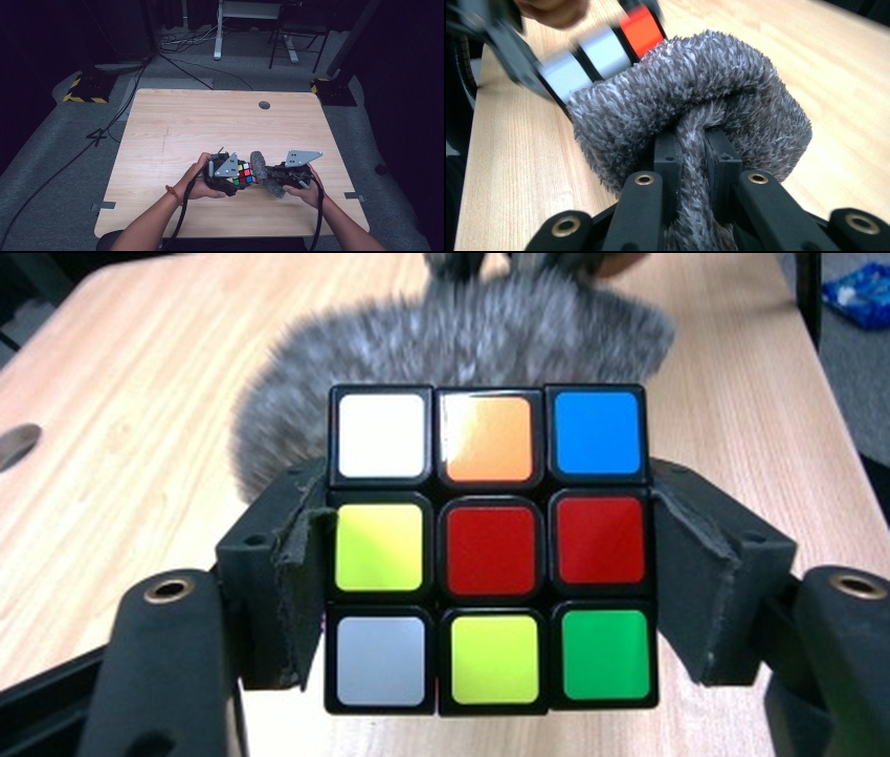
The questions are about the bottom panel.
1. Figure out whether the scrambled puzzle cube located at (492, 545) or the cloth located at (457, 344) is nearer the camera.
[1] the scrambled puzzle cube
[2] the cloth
[1]
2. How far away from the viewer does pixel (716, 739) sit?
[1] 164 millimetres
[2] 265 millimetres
[1]
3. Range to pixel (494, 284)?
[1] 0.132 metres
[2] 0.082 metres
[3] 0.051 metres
[1]
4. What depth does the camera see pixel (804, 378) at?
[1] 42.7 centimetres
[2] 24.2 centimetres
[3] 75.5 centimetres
[2]
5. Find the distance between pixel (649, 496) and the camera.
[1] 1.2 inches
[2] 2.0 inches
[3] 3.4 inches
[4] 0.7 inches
[3]
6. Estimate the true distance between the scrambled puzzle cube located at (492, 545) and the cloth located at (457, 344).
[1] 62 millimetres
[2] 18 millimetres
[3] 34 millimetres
[1]
